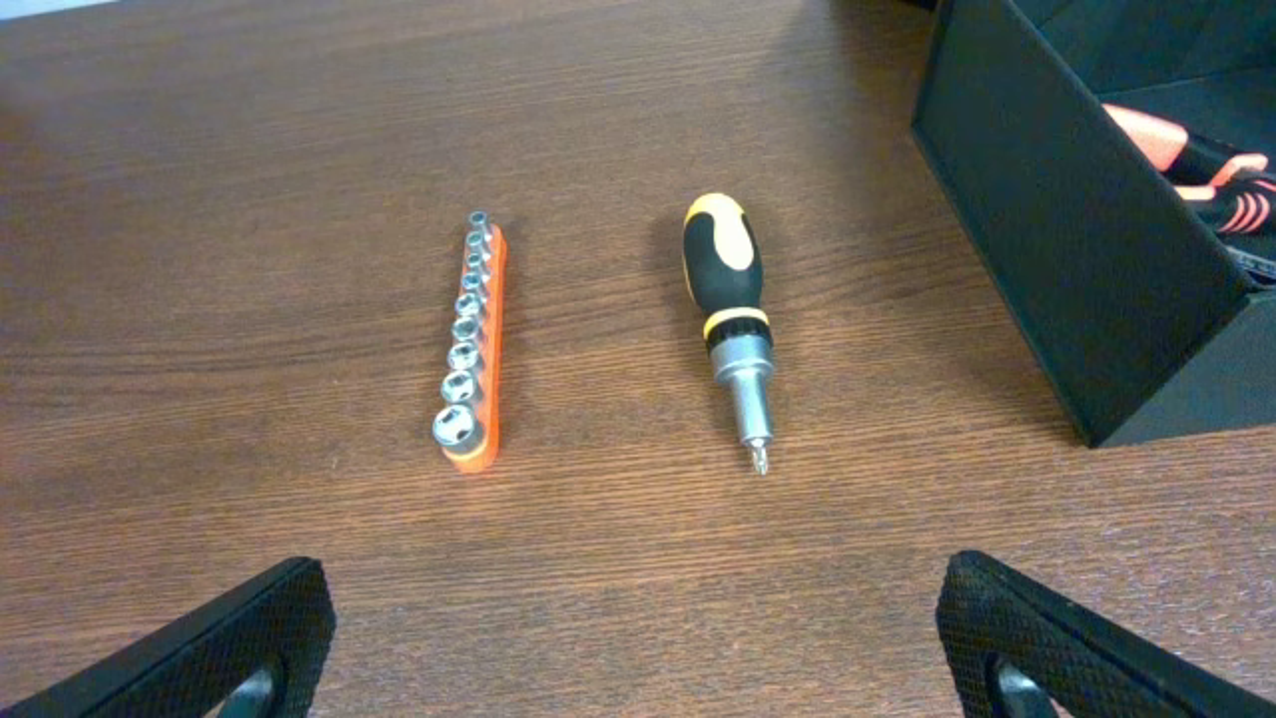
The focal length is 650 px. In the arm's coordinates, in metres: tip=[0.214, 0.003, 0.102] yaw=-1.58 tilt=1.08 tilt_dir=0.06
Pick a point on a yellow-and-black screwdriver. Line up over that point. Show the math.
Yellow-and-black screwdriver: at (720, 248)
Where the gripper would land: (684, 703)
Offset right in the picture ~ 0.021 m
Offset up in the picture ~ 0.151 m
Picture right, in the arm's axes = (cos(yaw), sin(yaw)) = (cos(-1.58), sin(-1.58)) = (-0.009, -1.000)
Picture up, in the arm's axes = (-sin(yaw), cos(yaw)) = (1.000, -0.009)
Move = offset right * picture right + offset up * picture up = 0.021 * (-0.009, -1.000) + 0.151 * (1.000, -0.009) = (0.151, -0.022) m
Target = tip + move = (0.214, 0.003) + (0.151, -0.022) = (0.365, -0.019) m
Length of the move = sqrt(0.151**2 + (-0.022)**2) = 0.153 m
Lined up to begin with (within 0.02 m)? 0.153 >= 0.02, so no
